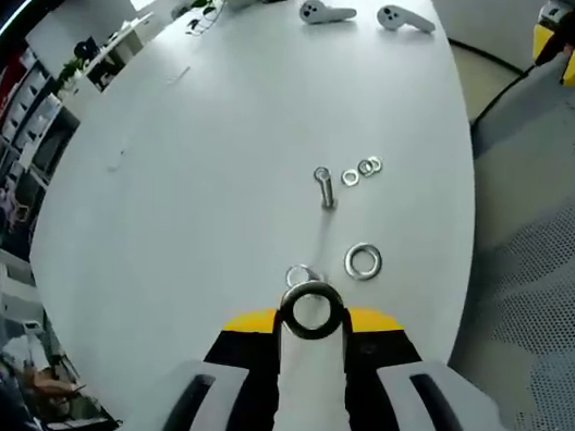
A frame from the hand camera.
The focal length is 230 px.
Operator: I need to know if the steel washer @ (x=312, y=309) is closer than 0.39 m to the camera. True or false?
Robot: true
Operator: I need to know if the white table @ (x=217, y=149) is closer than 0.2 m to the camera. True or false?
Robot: false
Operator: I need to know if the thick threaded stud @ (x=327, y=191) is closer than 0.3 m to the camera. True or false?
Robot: true
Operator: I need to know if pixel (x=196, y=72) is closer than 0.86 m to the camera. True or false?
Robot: true
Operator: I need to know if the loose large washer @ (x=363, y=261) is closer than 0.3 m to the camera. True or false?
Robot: true
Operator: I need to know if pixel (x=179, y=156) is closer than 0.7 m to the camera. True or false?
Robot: true
